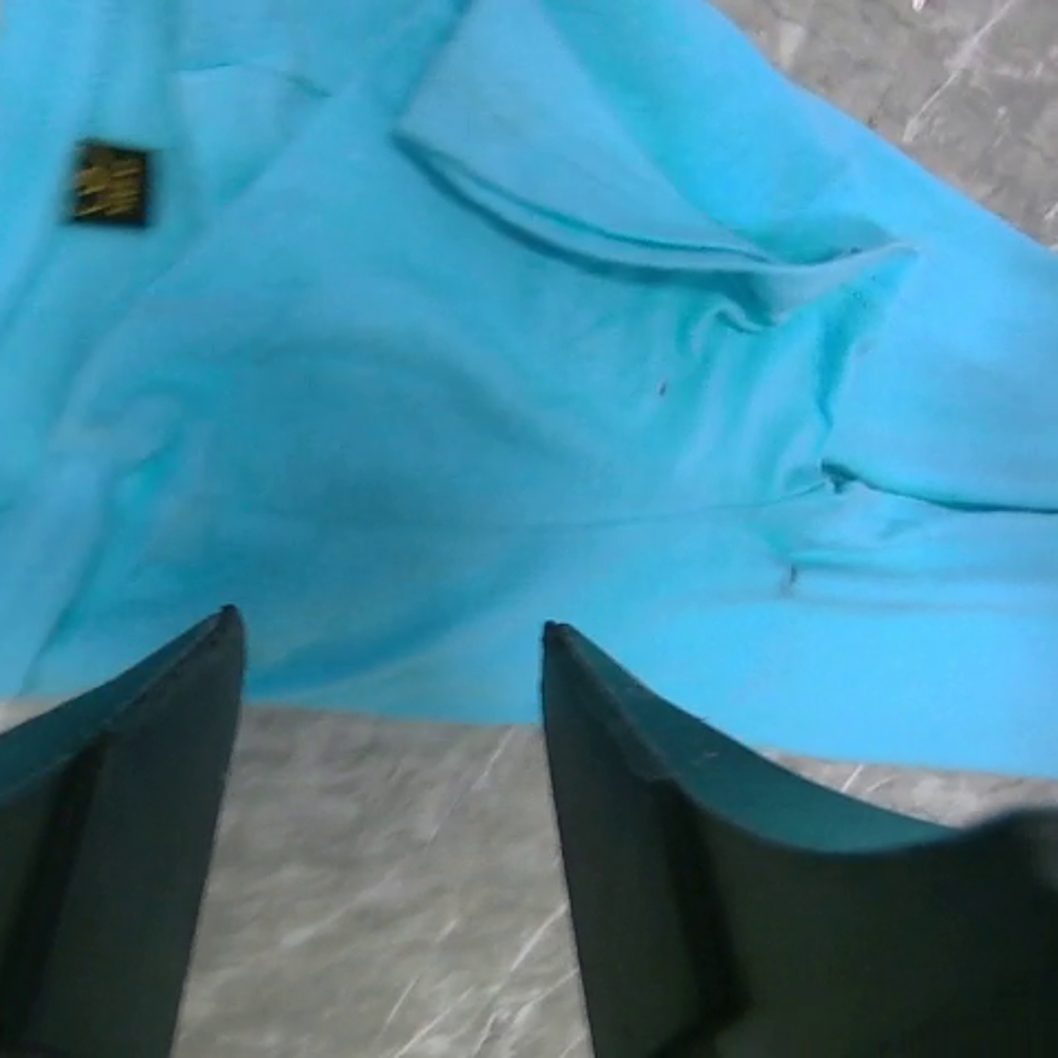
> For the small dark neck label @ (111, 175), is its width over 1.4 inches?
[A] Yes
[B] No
B
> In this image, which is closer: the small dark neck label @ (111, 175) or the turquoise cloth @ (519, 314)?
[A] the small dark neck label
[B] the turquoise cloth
A
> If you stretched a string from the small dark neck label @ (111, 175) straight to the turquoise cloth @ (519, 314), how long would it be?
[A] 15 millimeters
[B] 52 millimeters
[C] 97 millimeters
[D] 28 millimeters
C
